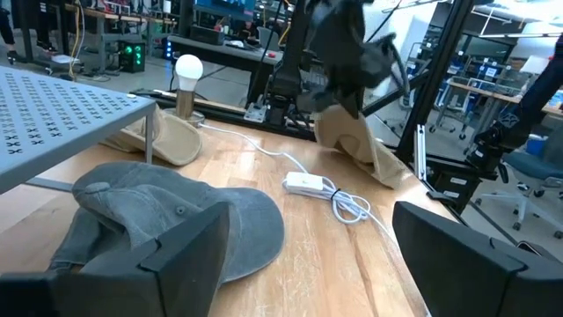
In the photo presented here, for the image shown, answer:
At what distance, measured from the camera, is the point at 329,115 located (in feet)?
1.877

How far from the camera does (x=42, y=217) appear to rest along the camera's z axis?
30.5 cm

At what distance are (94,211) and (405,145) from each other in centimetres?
74.4

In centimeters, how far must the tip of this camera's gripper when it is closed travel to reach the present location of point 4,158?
17.4

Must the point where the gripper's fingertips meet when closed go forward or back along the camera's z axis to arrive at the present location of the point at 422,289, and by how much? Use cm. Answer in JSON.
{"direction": "back", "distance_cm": 2.2}

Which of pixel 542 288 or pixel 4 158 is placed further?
pixel 4 158

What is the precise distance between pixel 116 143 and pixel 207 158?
0.150 m

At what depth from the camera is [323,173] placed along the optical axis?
1.915ft

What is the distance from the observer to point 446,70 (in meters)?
0.707

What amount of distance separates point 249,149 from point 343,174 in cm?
20.8

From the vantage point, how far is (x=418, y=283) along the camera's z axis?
0.091 metres

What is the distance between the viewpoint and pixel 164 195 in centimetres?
24.9

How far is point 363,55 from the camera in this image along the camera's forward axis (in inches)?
15.40

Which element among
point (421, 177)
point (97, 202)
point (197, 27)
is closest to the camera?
point (97, 202)

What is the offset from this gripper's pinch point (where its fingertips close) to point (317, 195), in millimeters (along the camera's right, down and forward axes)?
(46, 38, 370)

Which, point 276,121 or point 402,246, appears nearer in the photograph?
point 402,246

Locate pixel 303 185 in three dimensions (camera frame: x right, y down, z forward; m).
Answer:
(0.033, 0.039, 0.463)

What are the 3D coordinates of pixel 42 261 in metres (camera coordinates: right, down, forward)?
(-0.223, 0.093, 0.261)

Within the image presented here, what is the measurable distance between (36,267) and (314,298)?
10.30 inches

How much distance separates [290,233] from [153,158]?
25.9cm

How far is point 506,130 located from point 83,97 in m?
0.922

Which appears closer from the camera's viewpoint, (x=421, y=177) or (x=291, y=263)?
(x=291, y=263)

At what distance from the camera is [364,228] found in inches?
16.99

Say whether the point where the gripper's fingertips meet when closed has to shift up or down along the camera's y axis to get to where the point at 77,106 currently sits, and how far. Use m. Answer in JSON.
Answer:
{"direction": "up", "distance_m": 0.067}

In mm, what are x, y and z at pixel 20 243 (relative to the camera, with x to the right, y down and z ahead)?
(-253, 79, 271)

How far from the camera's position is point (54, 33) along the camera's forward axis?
138.38 inches

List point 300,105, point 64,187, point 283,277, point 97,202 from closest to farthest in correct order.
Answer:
point 97,202 → point 283,277 → point 64,187 → point 300,105
